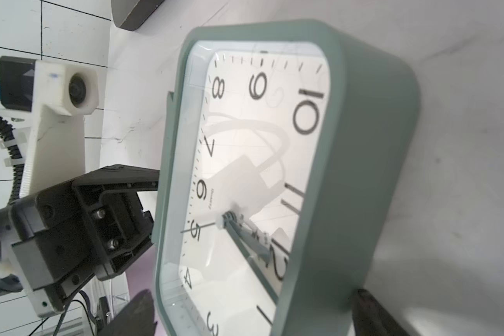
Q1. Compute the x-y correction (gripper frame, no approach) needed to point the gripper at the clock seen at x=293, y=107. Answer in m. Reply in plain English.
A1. The in-plane displacement from the gripper axis to the clock seen at x=293, y=107 amounts to 0.012 metres right and 0.062 metres up.

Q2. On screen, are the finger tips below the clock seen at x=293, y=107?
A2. Yes.

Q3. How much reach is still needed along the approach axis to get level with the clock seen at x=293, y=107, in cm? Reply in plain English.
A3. Only counting the approach direction, the clock seen at x=293, y=107 is forward of the fingertip plane by 2.3 centimetres.

